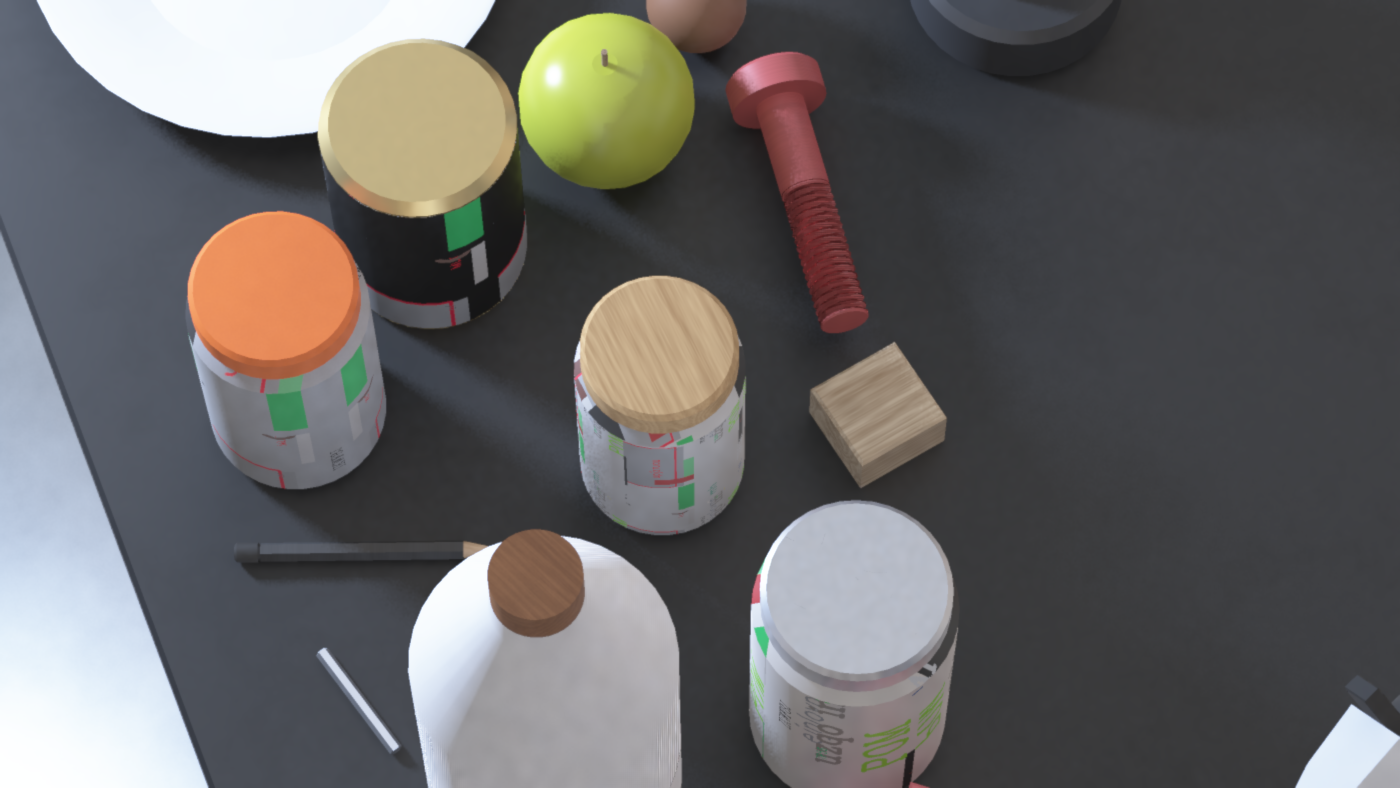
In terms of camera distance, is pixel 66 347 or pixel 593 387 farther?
pixel 66 347

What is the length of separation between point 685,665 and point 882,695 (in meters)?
0.15

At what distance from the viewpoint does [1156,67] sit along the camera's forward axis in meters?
1.86

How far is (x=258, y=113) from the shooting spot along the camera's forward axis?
183.4 cm

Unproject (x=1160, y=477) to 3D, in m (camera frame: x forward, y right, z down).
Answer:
(1.791, 0.177, 0.032)

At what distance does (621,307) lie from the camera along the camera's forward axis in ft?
5.56

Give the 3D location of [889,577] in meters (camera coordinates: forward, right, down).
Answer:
(1.630, 0.066, 0.064)

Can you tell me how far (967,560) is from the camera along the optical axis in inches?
69.99

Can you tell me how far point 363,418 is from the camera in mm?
1758

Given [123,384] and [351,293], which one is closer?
[351,293]

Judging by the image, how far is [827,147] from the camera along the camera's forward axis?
1.85 meters

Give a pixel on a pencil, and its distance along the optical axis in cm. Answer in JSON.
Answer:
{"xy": [354, 551], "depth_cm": 177.2}

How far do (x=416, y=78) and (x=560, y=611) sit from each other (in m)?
0.36

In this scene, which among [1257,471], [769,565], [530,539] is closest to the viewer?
[530,539]

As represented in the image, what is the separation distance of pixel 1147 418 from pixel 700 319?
0.677 ft

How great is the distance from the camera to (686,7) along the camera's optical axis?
1831mm

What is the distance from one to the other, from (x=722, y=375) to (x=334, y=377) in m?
0.14

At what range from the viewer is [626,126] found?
1.79 meters
